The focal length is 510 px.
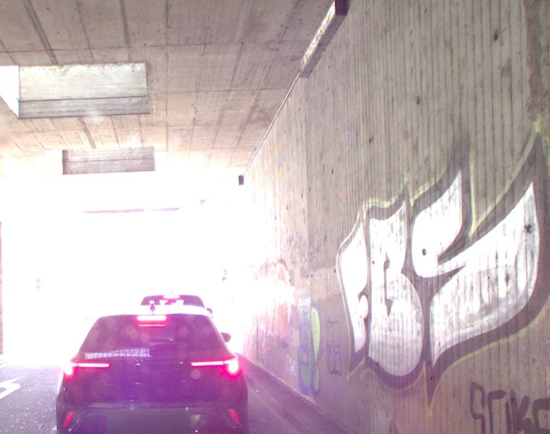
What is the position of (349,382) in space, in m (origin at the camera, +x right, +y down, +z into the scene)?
(0.81, 1.88, 5.90)

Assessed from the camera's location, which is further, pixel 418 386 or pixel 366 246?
pixel 366 246

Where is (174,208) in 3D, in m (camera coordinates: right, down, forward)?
(-3.57, -0.29, 17.66)

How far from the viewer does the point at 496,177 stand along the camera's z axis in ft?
11.8

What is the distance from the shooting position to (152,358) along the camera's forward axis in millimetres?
4149

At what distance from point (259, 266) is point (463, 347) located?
801 cm

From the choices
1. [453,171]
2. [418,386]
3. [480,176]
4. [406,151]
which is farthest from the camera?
[406,151]

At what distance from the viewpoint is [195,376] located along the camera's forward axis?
13.9 ft

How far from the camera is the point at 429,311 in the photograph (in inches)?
168

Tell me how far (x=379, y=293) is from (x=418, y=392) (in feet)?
3.72

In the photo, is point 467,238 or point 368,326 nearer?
point 467,238

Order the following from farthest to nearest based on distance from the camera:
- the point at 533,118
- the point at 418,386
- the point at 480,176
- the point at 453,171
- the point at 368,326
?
the point at 368,326, the point at 418,386, the point at 453,171, the point at 480,176, the point at 533,118

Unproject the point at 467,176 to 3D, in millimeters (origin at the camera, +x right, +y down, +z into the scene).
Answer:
(1235, -230, 3882)

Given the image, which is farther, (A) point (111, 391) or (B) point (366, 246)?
(B) point (366, 246)

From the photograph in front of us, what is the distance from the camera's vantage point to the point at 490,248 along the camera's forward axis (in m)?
3.61

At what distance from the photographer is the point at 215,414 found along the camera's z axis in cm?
425

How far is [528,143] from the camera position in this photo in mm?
3343

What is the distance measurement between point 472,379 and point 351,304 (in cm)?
235

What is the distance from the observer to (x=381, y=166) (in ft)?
17.5

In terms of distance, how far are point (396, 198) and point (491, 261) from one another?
1.48 m

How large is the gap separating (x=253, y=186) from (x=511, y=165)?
364 inches

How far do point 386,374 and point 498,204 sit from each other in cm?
215

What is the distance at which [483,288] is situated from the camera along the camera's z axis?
3661 mm
